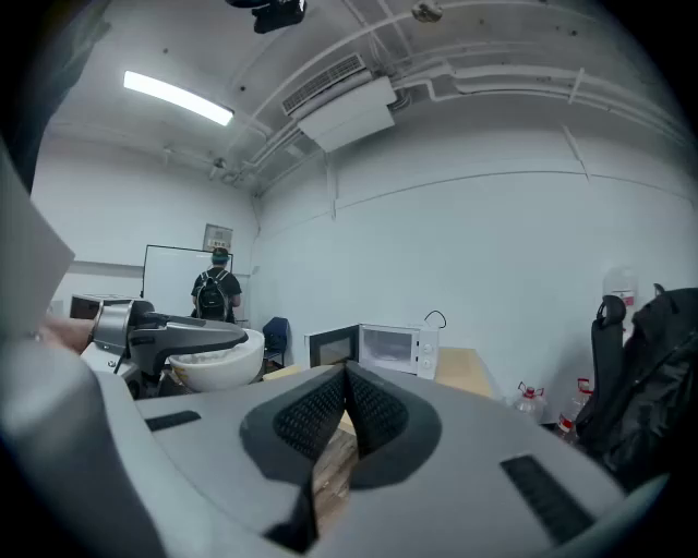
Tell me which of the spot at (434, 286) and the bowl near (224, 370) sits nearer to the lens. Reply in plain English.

That's the bowl near (224, 370).

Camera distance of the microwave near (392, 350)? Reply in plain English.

Somewhere near 81.8cm.

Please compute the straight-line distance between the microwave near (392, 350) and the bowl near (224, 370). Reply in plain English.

Around 84.5cm, point to point.

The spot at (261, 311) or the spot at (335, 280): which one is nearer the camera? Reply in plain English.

Pretty sure it's the spot at (335, 280).

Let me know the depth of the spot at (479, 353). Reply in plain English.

It's 95.6cm away.

